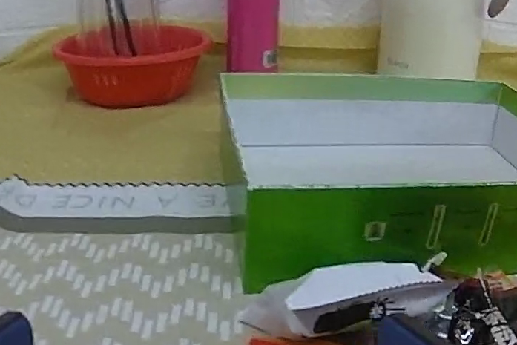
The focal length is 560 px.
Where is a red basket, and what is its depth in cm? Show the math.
Pixel: (161, 77)
Opposite edges: (69, 74), (198, 61)
Apparent size = √((198 - 69)² + (74 - 61)²) = 130 px
Actual size ≈ 13.9 cm
Depth = focal length × actual size / apparent size = 560 × 13.9 / 130 = 59.9 cm
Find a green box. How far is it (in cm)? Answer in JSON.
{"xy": [338, 168], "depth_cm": 45.7}
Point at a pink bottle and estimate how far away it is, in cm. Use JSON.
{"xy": [251, 10], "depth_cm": 61.2}
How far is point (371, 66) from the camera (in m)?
0.710
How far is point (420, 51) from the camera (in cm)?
60.6
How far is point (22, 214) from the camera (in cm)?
38.3
